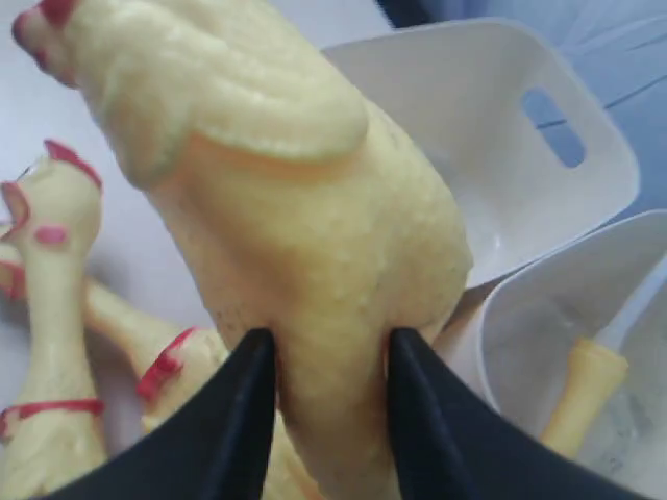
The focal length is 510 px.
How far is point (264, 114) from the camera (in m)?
0.095
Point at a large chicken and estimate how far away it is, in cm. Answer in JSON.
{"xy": [316, 228], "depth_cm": 10.0}
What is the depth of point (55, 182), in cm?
30.5
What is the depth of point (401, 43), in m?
0.367
